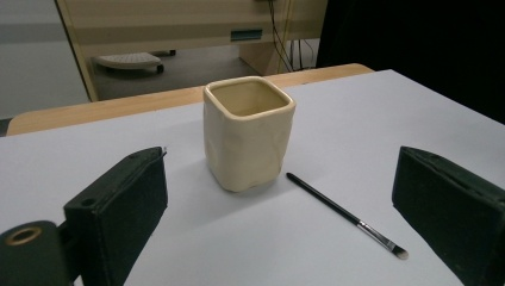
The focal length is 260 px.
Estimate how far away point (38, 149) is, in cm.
32.9
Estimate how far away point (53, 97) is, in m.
1.214
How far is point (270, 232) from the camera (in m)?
0.269
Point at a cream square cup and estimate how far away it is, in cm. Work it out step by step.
Location: (248, 106)
Edges: (249, 76), (249, 187)
Size in pixels = 187 - 76 = 111 px
True size ≈ 13.0 cm
Depth = focal length · true size / size in pixels = 260 · 13.0 / 111 = 30.5 cm
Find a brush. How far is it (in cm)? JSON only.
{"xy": [393, 248], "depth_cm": 26.5}
